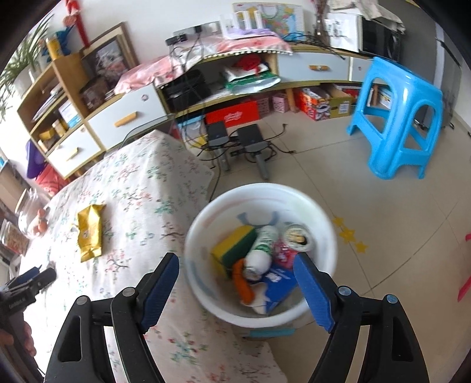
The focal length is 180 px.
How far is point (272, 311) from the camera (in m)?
0.192
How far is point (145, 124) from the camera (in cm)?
59.3
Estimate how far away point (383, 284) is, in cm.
37.4
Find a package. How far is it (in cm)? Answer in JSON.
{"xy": [244, 112], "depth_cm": 86.3}
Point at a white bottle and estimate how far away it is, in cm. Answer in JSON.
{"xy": [257, 262], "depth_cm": 25.1}
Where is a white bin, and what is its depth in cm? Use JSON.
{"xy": [255, 204], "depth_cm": 28.4}
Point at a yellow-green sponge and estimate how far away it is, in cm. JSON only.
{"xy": [234, 247], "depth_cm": 28.0}
